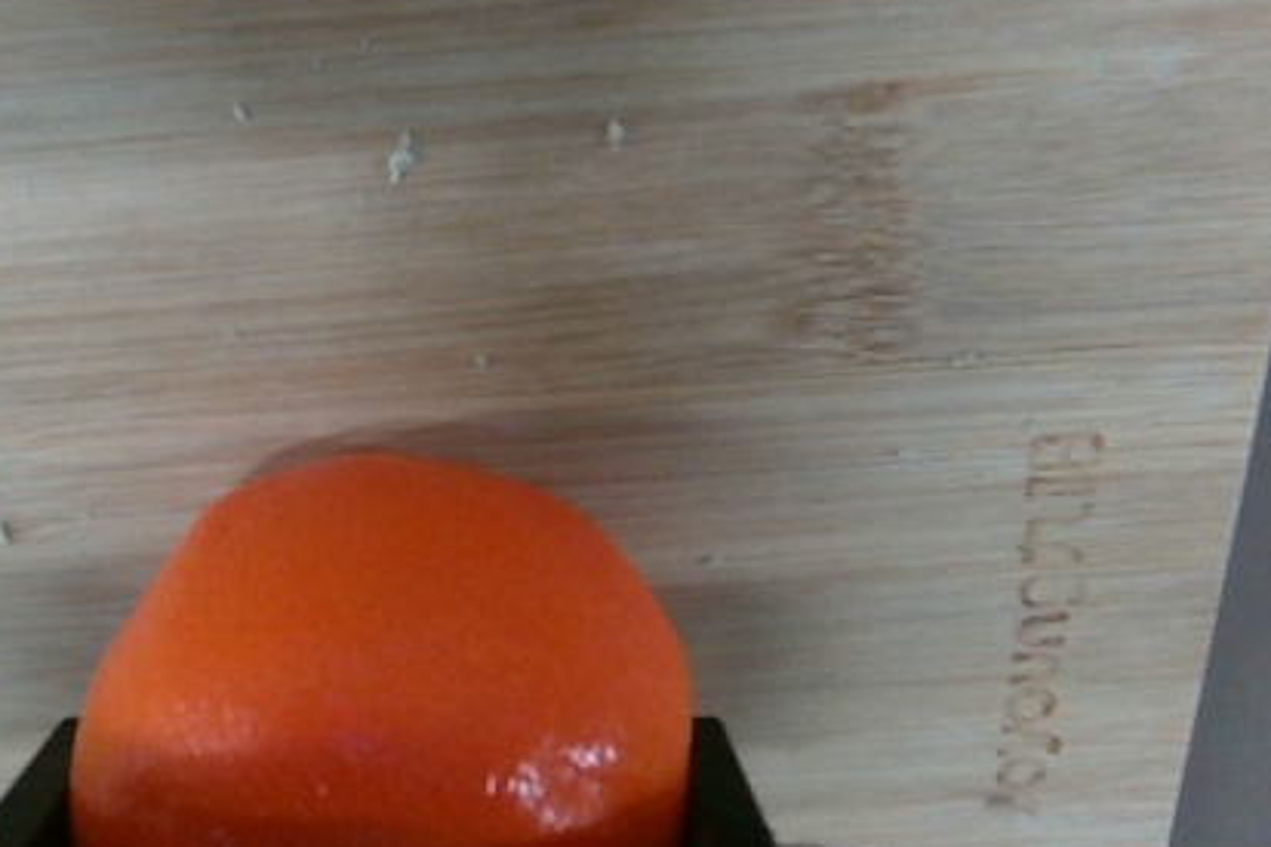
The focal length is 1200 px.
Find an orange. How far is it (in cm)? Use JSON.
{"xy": [383, 746], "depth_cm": 11.7}
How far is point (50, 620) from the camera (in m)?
0.170
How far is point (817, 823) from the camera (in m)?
0.186
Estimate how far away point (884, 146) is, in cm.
14.3
